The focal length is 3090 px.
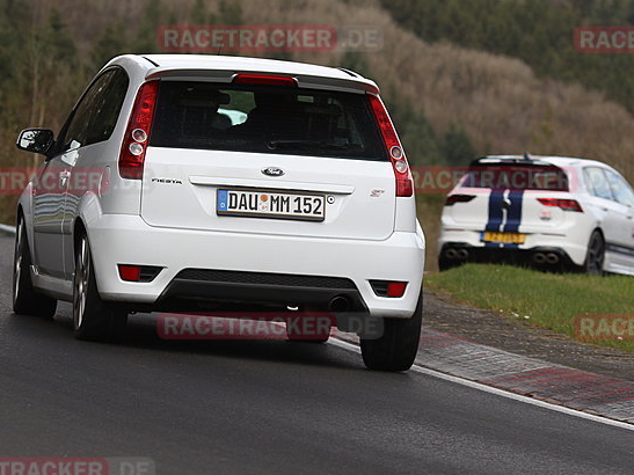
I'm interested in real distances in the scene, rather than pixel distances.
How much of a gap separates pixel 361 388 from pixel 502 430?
218 cm

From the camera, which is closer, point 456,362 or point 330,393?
point 330,393

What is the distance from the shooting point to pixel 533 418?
1647 centimetres

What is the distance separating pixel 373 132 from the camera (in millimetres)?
18767

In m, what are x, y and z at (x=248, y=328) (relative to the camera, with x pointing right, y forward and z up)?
(-0.51, 23.08, -0.68)

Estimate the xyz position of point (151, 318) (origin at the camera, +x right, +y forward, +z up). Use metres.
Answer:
(-1.26, 23.55, -0.61)

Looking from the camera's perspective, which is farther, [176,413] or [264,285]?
[264,285]

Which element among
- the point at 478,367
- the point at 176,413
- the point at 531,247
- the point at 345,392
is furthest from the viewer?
the point at 531,247

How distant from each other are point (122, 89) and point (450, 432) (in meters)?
5.25

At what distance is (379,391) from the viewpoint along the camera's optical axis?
17375 mm

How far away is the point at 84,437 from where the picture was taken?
12785 mm

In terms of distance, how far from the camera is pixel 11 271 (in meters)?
30.0

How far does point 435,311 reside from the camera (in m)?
27.2

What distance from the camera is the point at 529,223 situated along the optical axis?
38.8 m

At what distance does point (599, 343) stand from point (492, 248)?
14.6 m

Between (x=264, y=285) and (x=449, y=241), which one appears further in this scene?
(x=449, y=241)

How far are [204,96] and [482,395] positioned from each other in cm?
251

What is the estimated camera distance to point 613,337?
25406 mm

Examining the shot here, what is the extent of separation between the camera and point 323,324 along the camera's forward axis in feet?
71.6

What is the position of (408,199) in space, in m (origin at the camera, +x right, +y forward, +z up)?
(0.55, 18.66, 0.23)

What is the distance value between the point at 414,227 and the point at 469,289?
12.5 m

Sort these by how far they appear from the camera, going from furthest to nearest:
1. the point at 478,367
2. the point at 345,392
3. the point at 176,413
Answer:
the point at 478,367 → the point at 345,392 → the point at 176,413

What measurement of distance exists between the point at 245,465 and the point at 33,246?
9923 millimetres
